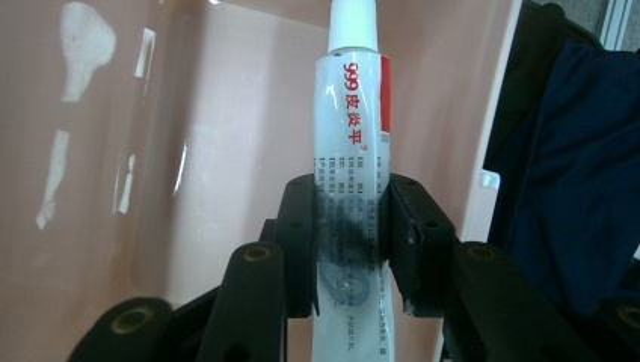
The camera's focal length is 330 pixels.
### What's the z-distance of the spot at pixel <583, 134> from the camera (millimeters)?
I'd estimate 290 millimeters.

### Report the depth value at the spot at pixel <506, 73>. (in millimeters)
It's about 296 millimeters away.

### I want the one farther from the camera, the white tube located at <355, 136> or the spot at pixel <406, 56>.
Probably the spot at pixel <406, 56>.

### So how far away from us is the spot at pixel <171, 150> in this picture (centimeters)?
Its depth is about 21.4 centimeters.

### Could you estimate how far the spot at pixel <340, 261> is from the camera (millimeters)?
Estimated at 96 millimeters.

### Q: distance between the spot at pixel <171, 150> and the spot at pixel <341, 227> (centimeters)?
16.1 centimeters or so.

